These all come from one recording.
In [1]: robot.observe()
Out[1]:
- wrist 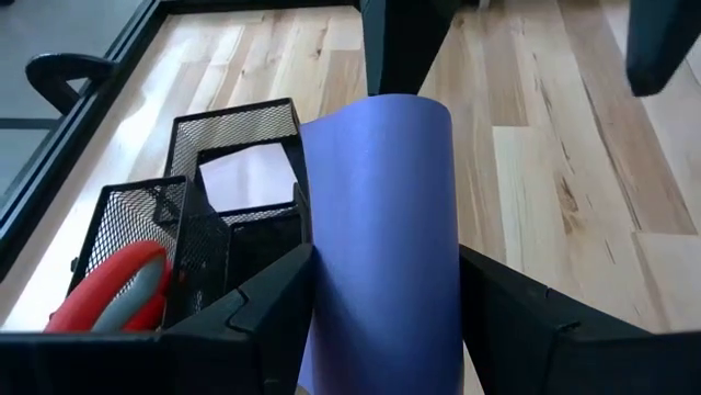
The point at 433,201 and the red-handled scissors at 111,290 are eleven centimetres apart.
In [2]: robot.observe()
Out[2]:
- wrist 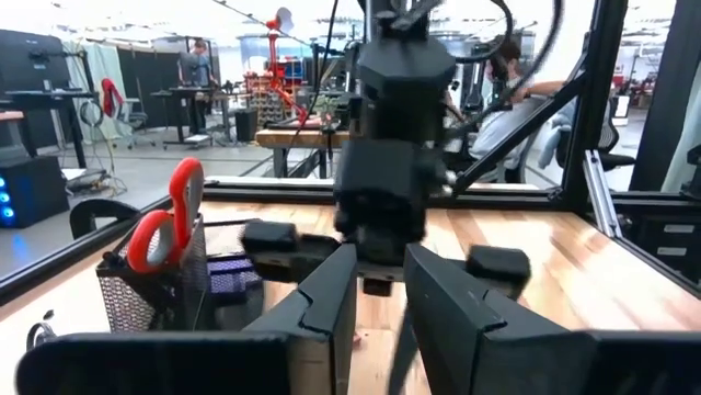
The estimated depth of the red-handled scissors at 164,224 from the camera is twenty-four centimetres.
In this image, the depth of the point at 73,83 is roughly three hundred fifty-eight centimetres.
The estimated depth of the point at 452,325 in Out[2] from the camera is seven centimetres.
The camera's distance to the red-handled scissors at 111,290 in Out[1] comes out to twelve centimetres.
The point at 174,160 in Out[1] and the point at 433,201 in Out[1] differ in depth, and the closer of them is the point at 433,201 in Out[1].
